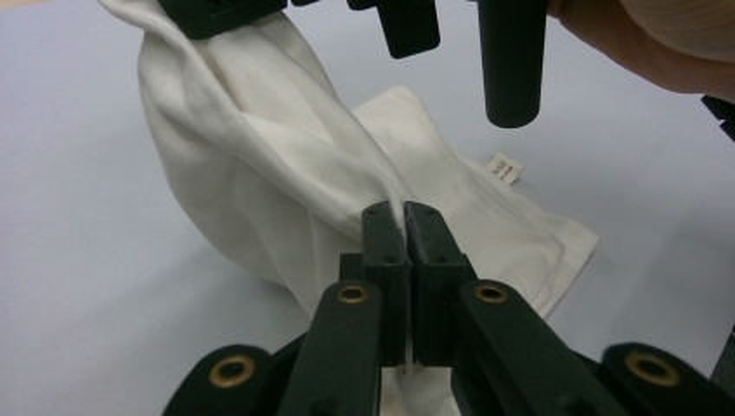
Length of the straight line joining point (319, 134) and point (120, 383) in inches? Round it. 5
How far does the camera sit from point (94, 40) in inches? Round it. 11
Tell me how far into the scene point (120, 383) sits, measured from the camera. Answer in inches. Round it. 6
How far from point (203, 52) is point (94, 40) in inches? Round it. 11
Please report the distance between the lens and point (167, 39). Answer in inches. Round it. 4
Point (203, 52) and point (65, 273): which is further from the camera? point (65, 273)
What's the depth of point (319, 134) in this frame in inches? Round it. 5
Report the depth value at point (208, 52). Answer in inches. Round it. 4
